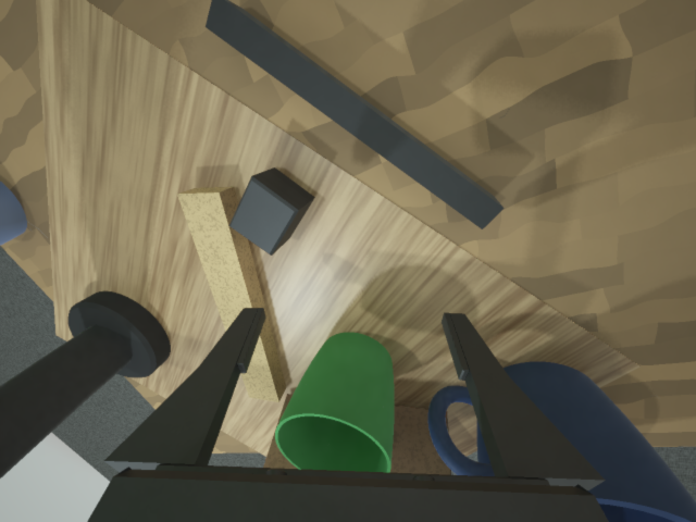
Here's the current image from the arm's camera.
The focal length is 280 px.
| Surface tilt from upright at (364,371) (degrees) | 5 |
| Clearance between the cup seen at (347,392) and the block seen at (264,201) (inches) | 3 |
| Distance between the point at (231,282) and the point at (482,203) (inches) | 6 |
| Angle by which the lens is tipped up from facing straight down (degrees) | 31 |
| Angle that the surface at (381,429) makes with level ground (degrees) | 89 |
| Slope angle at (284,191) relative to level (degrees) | 89 |
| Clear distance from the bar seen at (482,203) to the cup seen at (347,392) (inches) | 4 |
